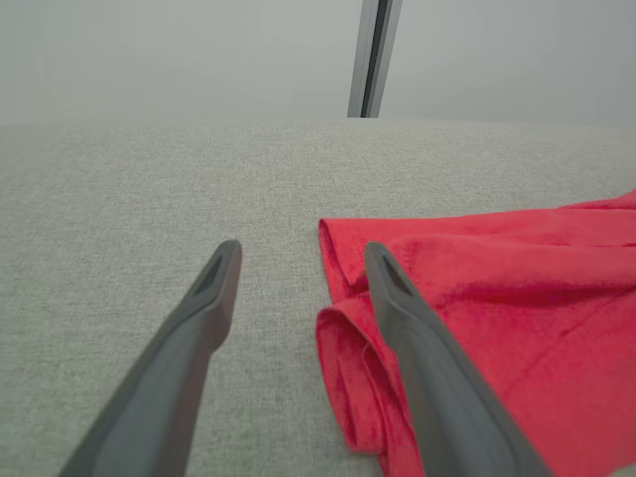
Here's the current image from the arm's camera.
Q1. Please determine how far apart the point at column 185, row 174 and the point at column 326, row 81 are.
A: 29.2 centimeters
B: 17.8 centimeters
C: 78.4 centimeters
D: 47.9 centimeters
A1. D

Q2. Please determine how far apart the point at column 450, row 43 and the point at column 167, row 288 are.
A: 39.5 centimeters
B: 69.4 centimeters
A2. B

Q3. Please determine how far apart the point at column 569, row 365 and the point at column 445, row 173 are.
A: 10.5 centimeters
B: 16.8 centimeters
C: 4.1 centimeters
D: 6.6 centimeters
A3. B

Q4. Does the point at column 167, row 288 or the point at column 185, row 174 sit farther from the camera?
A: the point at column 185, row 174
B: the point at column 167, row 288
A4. A

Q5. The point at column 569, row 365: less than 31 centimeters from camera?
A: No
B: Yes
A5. B

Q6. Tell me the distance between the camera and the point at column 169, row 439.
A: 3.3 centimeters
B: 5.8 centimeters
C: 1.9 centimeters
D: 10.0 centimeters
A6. B

